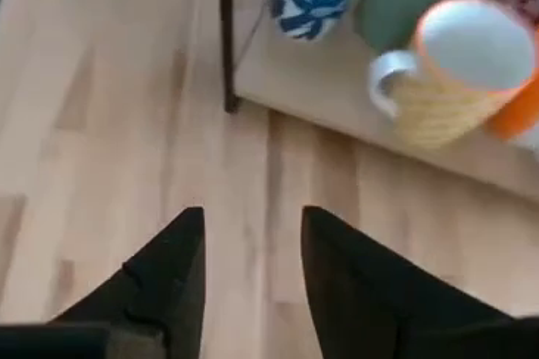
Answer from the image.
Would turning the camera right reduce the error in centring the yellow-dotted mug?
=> yes
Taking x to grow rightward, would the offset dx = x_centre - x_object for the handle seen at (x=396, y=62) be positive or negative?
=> negative
